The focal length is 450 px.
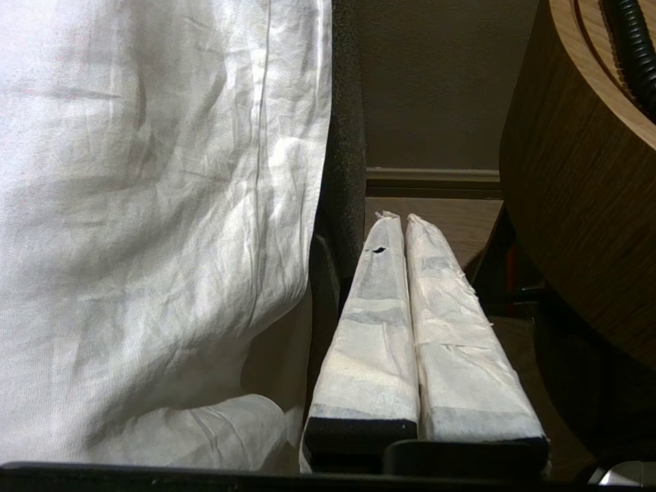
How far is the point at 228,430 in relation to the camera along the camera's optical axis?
207 millimetres

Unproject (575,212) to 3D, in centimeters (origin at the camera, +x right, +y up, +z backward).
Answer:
(15.3, 2.1, -26.6)

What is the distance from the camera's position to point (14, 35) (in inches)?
6.29

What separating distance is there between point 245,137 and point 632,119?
0.623 ft

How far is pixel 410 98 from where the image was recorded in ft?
2.26

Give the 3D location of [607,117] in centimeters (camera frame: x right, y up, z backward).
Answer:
(14.0, 6.5, -21.6)

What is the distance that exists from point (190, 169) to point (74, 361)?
0.09 metres

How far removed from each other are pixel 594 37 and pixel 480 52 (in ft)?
1.31

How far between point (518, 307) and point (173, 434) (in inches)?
27.05

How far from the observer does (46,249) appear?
15.0 cm

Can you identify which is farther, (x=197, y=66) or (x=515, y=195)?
(x=515, y=195)

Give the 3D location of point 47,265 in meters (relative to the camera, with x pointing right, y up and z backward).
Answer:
(-0.089, -0.006, -0.150)

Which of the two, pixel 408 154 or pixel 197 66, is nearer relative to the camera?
pixel 197 66

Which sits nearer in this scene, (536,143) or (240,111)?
(240,111)

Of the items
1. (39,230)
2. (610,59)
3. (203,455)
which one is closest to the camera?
(39,230)

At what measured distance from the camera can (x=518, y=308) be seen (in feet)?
2.44

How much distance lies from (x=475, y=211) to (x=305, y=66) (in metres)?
0.69

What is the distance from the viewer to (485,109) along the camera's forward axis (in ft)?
2.28

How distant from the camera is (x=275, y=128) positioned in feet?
0.81

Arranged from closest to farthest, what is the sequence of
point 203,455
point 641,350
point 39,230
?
point 39,230 → point 203,455 → point 641,350

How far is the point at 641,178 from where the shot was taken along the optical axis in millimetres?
210

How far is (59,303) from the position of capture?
15.0 centimetres

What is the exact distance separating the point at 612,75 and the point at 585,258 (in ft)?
0.36
